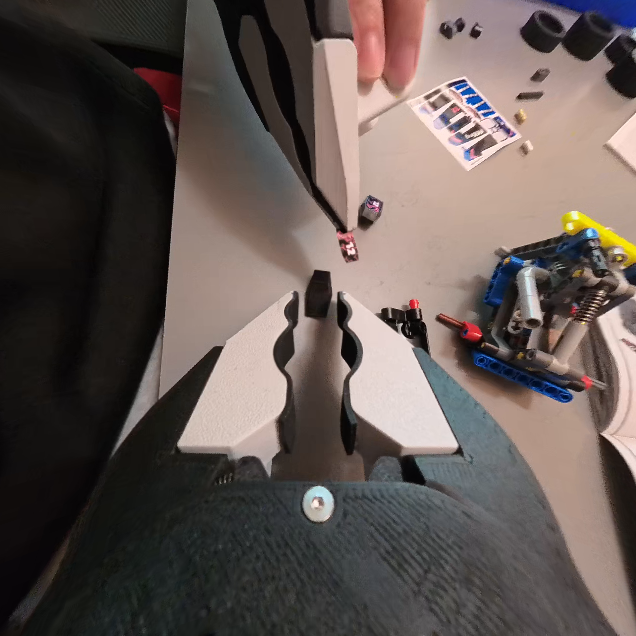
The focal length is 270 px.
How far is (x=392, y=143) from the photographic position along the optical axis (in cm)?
20.9

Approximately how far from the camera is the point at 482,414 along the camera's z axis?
7.1cm

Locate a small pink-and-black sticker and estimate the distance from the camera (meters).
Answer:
(349, 247), 0.130 meters

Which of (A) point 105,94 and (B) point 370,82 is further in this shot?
(A) point 105,94

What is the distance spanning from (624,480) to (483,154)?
250mm

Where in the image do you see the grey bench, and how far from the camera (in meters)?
[240,223], 0.163 meters

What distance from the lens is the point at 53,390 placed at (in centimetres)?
11.5

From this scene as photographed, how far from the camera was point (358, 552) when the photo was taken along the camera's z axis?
4.4cm

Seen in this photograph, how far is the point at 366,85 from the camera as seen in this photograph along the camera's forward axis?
10.8 cm

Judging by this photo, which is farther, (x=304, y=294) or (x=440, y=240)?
(x=440, y=240)

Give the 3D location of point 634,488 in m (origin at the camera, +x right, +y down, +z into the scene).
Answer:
(0.194, 0.104, 0.164)

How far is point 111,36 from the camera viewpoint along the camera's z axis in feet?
0.735

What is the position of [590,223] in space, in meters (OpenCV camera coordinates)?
(0.136, -0.047, 0.133)

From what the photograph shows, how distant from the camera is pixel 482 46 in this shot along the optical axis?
0.274 meters

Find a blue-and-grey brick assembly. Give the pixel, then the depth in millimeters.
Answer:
(550, 327), 143 millimeters

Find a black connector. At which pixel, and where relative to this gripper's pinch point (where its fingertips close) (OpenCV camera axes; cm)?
(406, 320), offset (5.4, 1.6, 1.0)

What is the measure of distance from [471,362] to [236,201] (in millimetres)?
179

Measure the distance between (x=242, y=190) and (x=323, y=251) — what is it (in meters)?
0.065

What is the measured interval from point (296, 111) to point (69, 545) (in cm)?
21.9

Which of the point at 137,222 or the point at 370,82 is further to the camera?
the point at 137,222

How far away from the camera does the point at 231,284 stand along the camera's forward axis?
0.497ft
